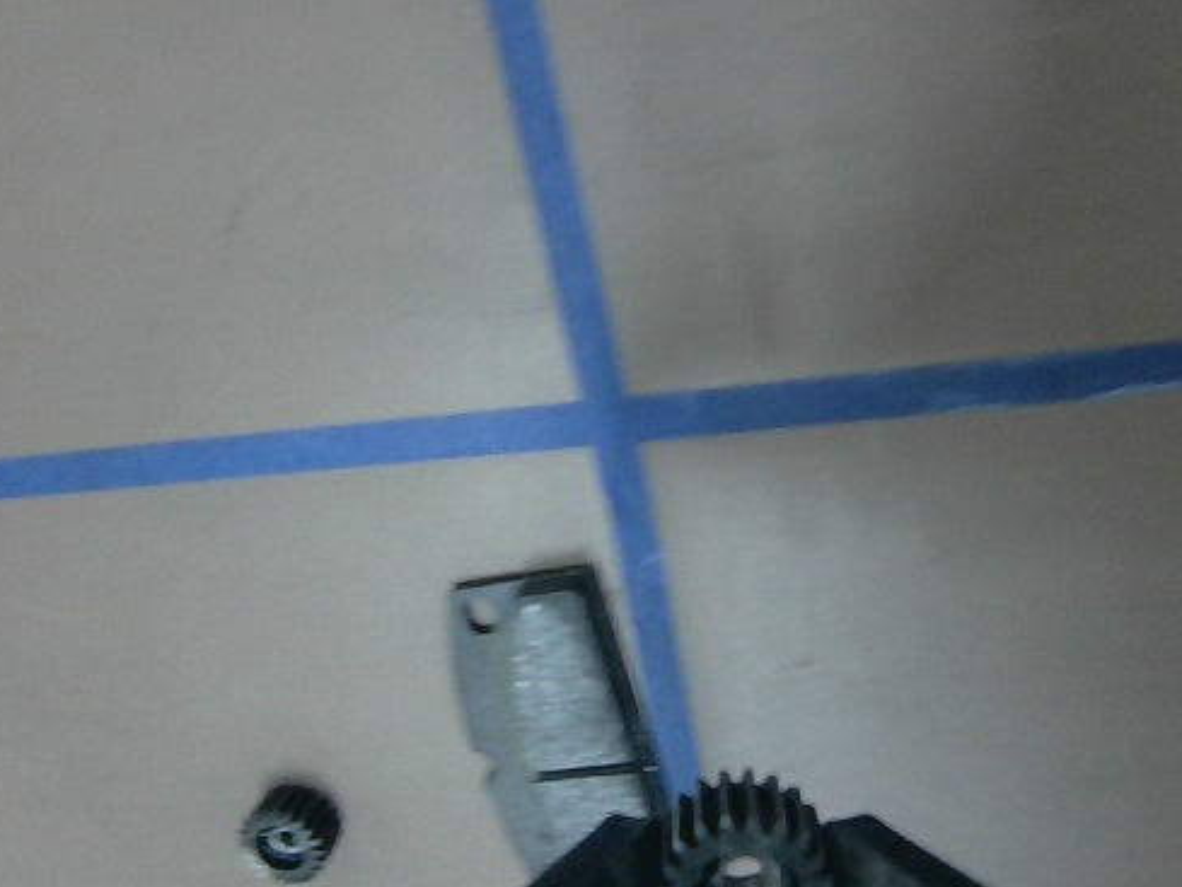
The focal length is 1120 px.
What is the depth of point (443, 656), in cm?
25.8
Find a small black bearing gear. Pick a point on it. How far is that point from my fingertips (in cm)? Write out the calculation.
Where the fingertips would meet: at (733, 848), depth ≈ 16.0 cm
Small black bearing gear: at (745, 866), depth ≈ 13.7 cm
Forward = object depth − fingertip depth = 13.7 − 16.0 = -2.3 cm
Right of the fingertips ≈ 0.0 cm
Down from the fingertips ≈ -0.6 cm
Total distance = √(forward² + right² + down²) = √((-2.3)² + 0.0² + (-0.6)²) = 2.4 cm
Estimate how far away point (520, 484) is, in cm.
24.0
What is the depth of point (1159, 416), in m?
0.213
